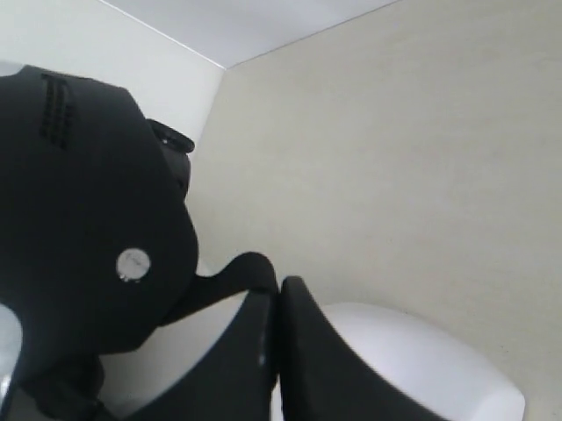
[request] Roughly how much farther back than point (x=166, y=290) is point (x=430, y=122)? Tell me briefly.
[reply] 28.5 cm, approximately.
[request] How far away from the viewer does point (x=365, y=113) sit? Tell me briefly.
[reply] Roughly 51.7 cm from the viewpoint.
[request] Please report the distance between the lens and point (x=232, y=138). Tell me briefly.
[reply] 85.0 cm, roughly.
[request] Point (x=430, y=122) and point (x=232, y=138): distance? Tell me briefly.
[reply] Close to 49.0 cm.
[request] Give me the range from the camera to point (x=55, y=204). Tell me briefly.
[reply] Depth: 12.8 cm.
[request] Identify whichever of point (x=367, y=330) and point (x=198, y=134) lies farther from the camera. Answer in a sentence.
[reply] Point (x=198, y=134) lies farther out.
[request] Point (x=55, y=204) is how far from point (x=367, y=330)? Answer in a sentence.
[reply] It's about 22.9 cm.
